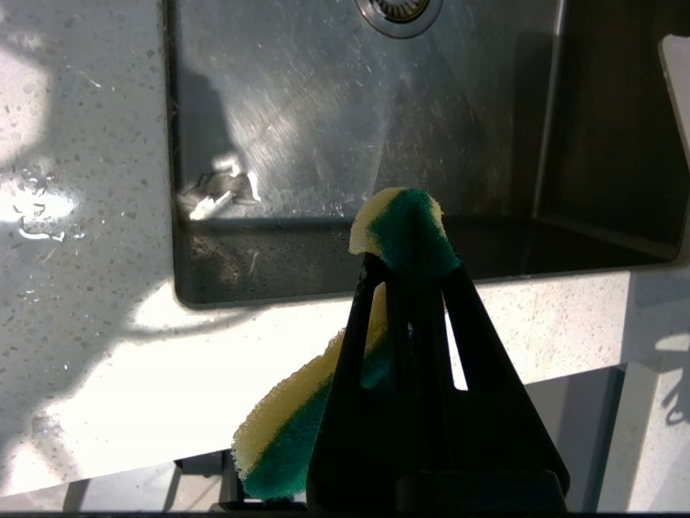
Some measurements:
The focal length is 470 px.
Question: Looking at this photo, is the point at <421, 146> farther from the camera than the point at <34, 380>?
Answer: yes

Question: Tell me the distance from the viewpoint to the point at <452, 186>. Round it.
Answer: That's 57 cm.

Question: Of the point at <532, 57> and the point at <29, 400>, which one is farther from the camera?
Answer: The point at <532, 57>.

Question: At what distance from the camera does the point at <255, 326> appear? Round it.
Answer: It's 30 cm away.

Question: Would the point at <149, 338> be more than 40 cm from the camera in this shot?
Answer: no

